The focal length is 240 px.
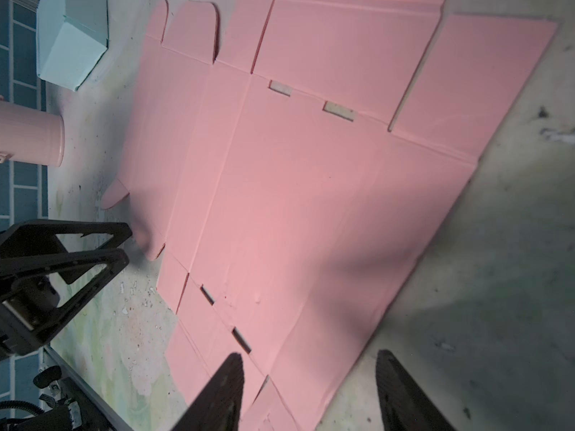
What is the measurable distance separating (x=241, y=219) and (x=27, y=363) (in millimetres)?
725

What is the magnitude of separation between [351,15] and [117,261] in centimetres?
24.1

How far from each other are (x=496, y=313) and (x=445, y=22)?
0.11m

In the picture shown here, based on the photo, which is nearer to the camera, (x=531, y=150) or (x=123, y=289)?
(x=531, y=150)

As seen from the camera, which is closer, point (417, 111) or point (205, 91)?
point (417, 111)

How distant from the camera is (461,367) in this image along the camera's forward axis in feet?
0.28

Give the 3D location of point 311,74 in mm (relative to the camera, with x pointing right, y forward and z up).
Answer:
(14, 135, 71)

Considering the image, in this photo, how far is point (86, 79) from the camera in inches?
15.53

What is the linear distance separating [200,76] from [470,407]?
9.81 inches

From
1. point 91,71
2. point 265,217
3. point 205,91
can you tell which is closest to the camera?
point 265,217

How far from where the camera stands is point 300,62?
0.459ft

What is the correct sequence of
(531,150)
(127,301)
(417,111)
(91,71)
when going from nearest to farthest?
(531,150) < (417,111) < (127,301) < (91,71)

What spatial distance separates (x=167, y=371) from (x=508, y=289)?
26.7 centimetres

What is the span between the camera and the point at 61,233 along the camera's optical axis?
253 mm

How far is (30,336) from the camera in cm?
19.0

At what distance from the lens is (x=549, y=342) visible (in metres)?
0.07

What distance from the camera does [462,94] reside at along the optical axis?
9.0cm

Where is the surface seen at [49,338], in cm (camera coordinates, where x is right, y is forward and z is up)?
(-18.1, 19.8, -8.8)

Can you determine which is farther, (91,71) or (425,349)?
(91,71)

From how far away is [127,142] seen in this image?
0.29 meters

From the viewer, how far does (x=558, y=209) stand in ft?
0.23

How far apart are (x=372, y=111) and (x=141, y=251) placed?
259 millimetres

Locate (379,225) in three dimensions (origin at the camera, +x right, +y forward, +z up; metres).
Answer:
(0.043, 0.108, -0.005)
